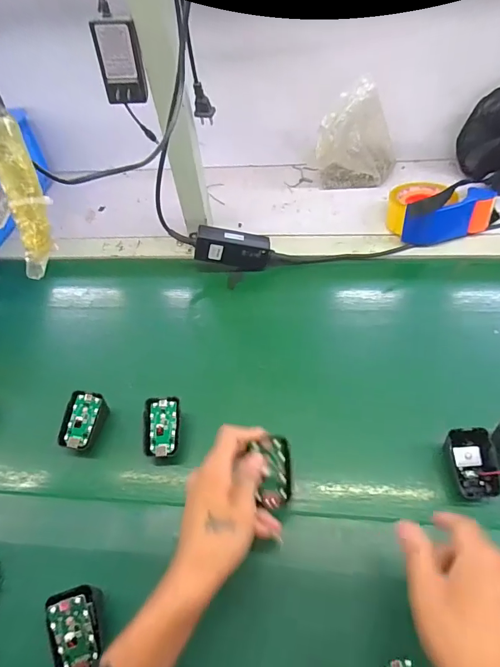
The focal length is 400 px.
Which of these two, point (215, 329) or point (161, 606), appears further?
point (215, 329)

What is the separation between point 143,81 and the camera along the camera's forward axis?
0.492 metres

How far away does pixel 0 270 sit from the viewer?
28.65 inches

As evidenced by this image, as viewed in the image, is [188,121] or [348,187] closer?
[188,121]

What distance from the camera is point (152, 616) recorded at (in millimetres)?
305

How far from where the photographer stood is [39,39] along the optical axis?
2.721ft

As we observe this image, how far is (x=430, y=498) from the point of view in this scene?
0.436 meters

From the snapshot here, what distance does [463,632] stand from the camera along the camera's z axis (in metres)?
0.269

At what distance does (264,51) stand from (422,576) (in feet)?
3.228

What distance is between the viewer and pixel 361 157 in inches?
28.96

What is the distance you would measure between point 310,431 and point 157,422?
32.0cm

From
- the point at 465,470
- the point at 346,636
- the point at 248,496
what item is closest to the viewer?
the point at 248,496

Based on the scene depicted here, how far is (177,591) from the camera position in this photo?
0.311 meters

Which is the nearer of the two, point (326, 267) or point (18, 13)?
point (326, 267)

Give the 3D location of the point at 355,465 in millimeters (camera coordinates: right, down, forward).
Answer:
(181, 227, 690)

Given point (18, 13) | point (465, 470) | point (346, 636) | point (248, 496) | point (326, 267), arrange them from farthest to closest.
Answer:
point (18, 13) → point (326, 267) → point (465, 470) → point (346, 636) → point (248, 496)

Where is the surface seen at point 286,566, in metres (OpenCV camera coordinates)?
(0.038, 0.246, 0.424)

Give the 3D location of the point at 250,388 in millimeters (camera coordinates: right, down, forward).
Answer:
(0, 97, 713)

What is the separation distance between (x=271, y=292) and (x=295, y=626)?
0.479m

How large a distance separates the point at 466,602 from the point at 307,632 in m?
0.190

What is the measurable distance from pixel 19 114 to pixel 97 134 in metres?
0.218

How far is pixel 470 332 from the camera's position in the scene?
2.022 ft

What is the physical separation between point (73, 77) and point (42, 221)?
901mm
